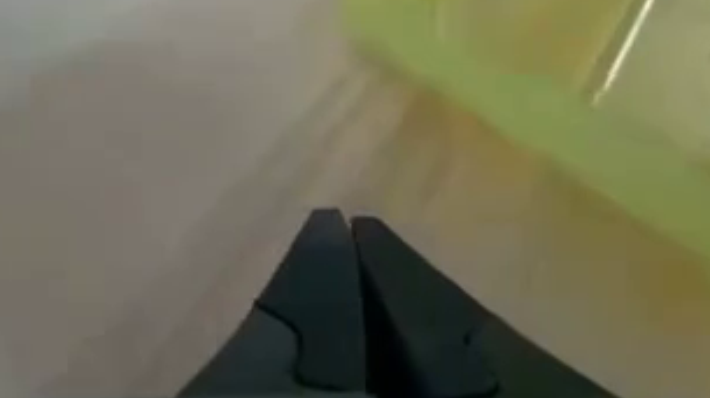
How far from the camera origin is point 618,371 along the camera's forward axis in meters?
0.146

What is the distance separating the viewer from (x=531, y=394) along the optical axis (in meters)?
0.063

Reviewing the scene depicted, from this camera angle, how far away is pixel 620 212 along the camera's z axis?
0.167m

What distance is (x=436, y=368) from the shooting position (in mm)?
68

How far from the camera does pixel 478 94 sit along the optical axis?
6.90 inches

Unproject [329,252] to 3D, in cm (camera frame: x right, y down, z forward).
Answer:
(-0.3, 0.6, 9.2)

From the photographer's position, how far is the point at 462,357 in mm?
69

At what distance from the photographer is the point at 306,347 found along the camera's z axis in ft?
0.224

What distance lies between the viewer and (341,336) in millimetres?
71

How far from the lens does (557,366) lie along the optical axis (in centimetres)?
6.8
